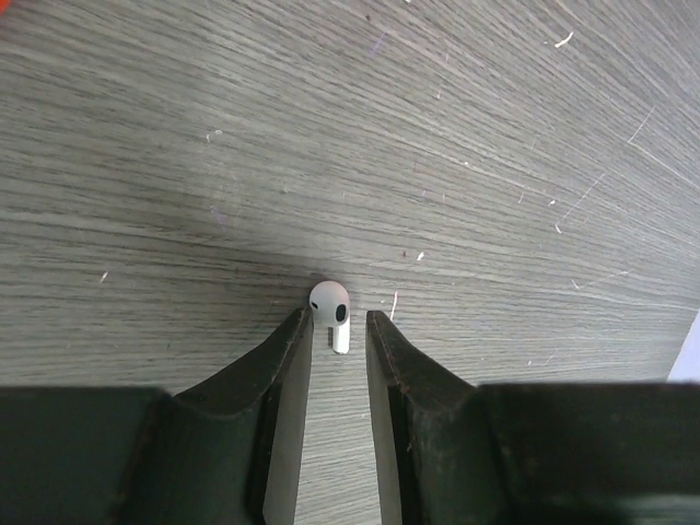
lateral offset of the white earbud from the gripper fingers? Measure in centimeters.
0.3 to the left
